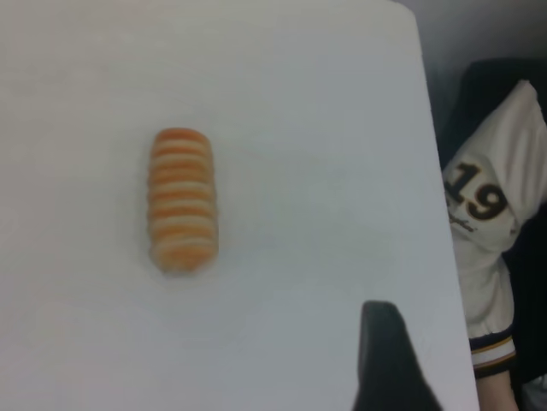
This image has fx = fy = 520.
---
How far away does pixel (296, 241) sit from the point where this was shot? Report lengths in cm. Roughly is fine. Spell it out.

fifty-one centimetres

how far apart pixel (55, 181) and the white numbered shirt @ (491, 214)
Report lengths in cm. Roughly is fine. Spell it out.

fifty-one centimetres

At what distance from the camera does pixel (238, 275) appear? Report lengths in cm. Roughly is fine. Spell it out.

forty-nine centimetres

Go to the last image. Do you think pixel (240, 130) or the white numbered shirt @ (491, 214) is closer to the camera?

pixel (240, 130)

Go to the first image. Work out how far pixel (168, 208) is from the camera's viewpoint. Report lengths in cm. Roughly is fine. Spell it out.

forty-six centimetres

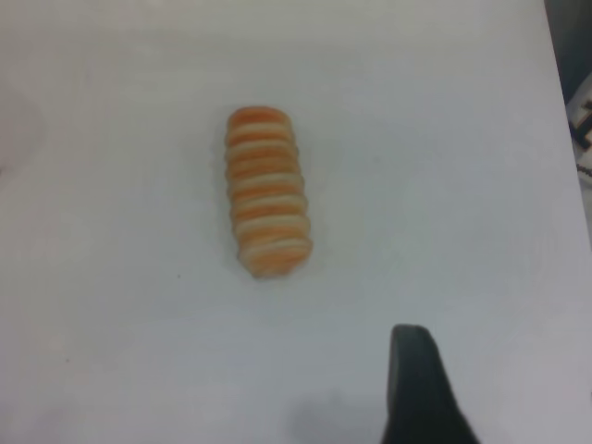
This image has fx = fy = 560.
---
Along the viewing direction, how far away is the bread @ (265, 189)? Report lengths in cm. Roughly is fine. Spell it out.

forty-four centimetres

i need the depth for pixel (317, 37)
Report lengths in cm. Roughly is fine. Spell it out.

fifty-four centimetres

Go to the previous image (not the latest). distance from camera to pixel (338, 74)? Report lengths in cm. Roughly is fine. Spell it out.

sixty-three centimetres

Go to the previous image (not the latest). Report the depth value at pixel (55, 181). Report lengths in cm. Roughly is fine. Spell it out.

forty-nine centimetres

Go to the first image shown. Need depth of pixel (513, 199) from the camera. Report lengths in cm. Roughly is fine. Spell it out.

sixty-four centimetres

